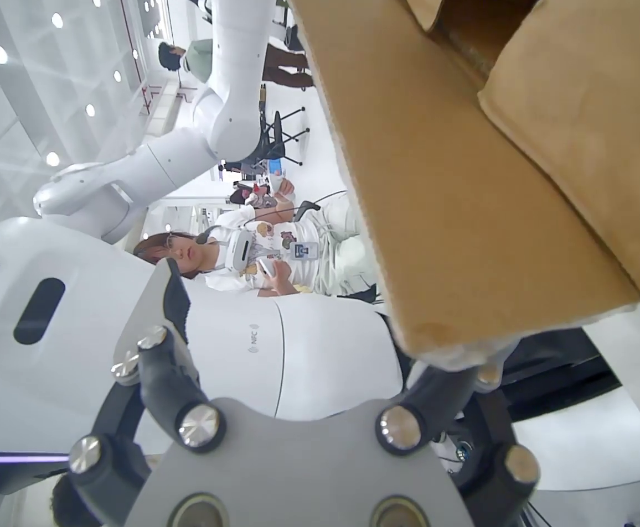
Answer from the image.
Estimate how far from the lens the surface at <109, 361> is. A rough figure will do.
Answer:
around 25 cm
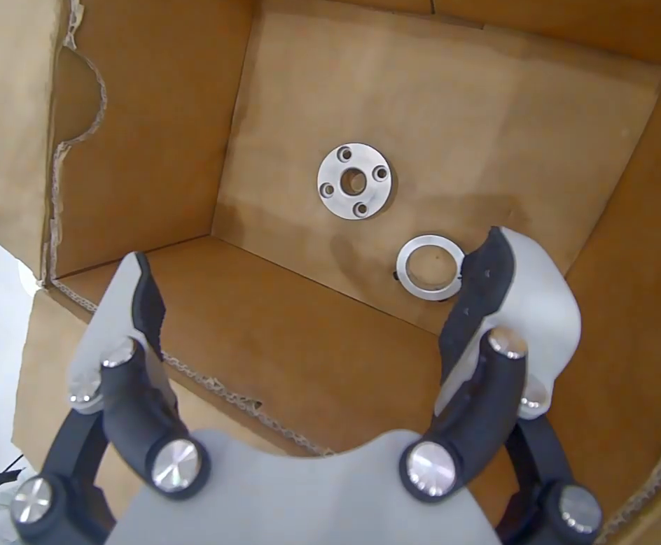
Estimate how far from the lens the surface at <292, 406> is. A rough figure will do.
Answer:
around 17 cm
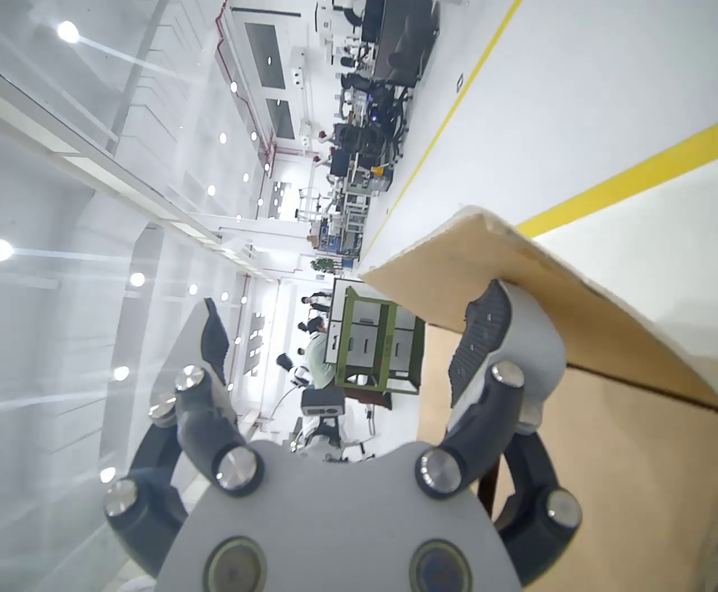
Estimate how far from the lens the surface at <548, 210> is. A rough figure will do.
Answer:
around 118 cm
